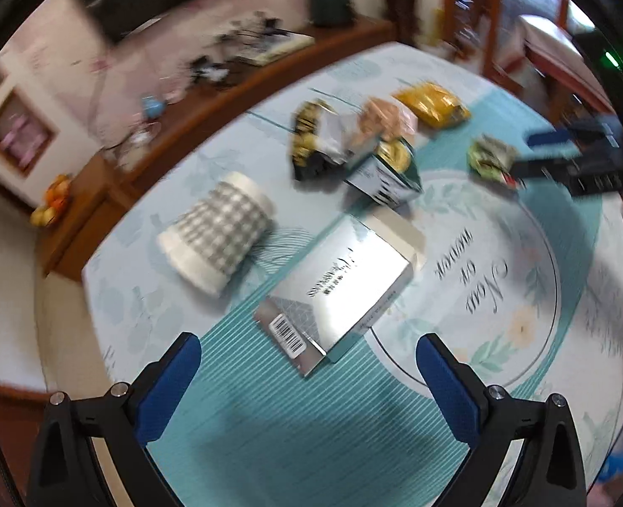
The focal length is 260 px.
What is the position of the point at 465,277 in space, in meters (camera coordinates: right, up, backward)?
(0.120, -0.018, -0.175)

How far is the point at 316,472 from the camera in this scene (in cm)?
13.9

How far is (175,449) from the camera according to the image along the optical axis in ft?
0.51

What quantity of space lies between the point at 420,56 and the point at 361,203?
13.77 inches

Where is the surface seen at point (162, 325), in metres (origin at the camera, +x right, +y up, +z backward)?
(-0.140, -0.067, -0.207)

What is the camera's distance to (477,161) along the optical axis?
205mm

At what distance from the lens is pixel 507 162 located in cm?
18.6

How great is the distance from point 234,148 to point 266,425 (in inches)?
11.31

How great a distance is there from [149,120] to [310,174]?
49.27 inches

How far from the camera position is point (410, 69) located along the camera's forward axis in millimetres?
303

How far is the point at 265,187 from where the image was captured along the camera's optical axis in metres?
0.24

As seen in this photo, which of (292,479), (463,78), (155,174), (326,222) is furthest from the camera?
(155,174)

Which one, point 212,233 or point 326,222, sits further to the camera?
point 326,222

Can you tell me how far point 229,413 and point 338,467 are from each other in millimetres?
93

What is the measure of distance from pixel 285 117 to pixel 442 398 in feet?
1.04

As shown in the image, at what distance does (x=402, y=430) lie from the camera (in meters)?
0.14

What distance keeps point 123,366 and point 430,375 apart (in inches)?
10.78

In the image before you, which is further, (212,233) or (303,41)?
(303,41)

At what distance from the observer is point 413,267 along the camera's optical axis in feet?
0.61

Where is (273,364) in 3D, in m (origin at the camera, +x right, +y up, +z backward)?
(-0.028, -0.082, -0.178)

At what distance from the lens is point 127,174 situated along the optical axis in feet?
2.74

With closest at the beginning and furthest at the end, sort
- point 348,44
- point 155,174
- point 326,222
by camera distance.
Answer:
point 326,222 → point 155,174 → point 348,44
